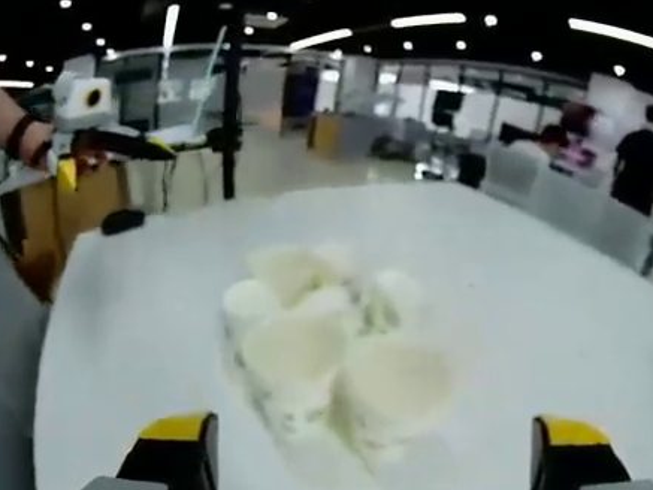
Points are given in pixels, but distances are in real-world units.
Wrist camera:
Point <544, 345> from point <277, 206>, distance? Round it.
approximately 57 cm
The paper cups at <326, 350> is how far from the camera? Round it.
approximately 20 cm
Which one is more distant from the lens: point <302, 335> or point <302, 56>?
point <302, 56>
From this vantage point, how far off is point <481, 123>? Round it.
approximately 486 cm
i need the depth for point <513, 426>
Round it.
approximately 22 cm
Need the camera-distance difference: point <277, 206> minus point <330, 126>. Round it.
approximately -444 cm
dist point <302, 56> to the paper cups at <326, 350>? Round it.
approximately 655 cm
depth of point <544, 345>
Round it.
approximately 32 cm
